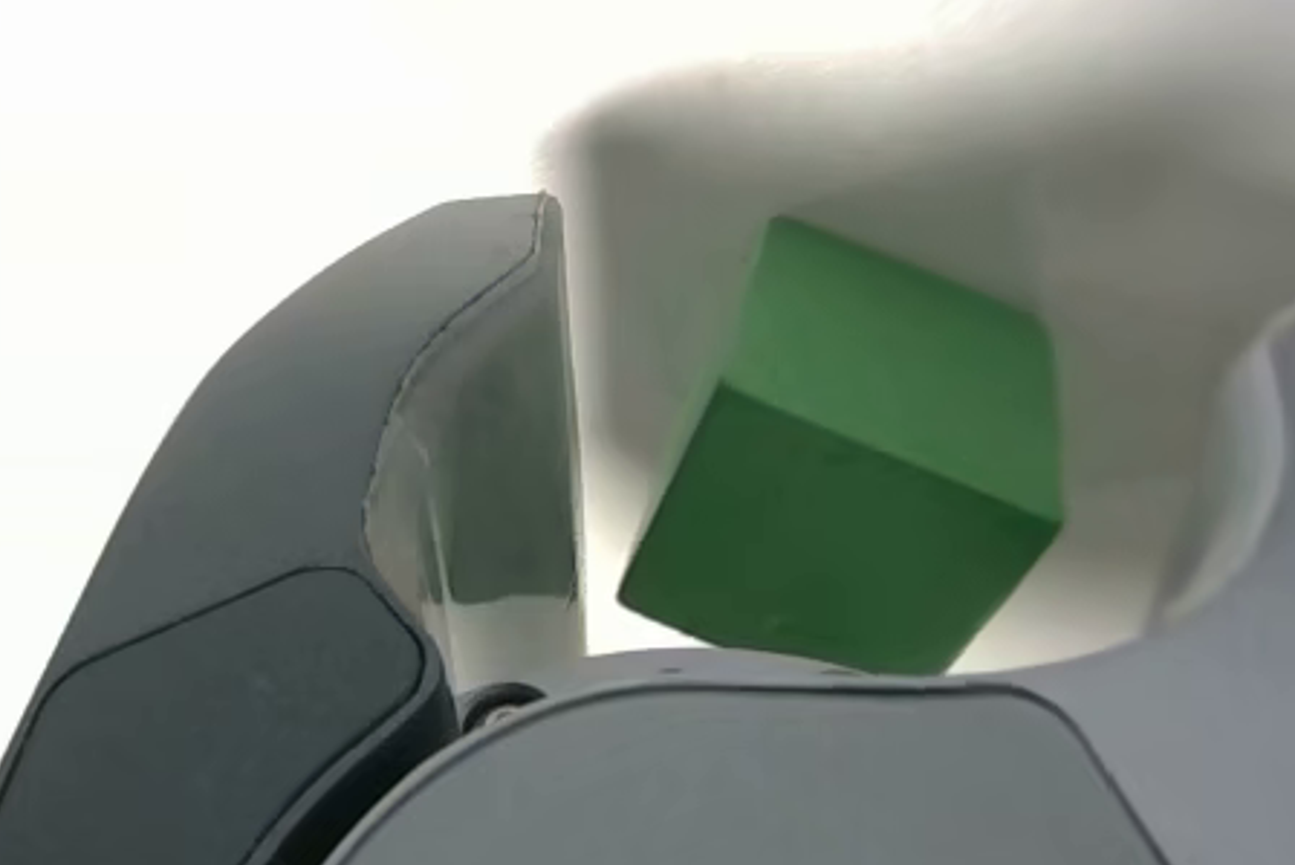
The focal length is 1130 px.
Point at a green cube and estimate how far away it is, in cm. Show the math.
Position in the image: (859, 504)
Edges: (706, 410), (1043, 549)
Apparent span = √((1043 − 706)² + (549 − 410)²) = 365 px
True span ≈ 3.9 cm
Depth = focal length × true span / apparent span = 1130 × 3.9 / 365 = 12.1 cm
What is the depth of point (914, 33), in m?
0.14
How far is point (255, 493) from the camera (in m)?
0.08
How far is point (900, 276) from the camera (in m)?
0.15
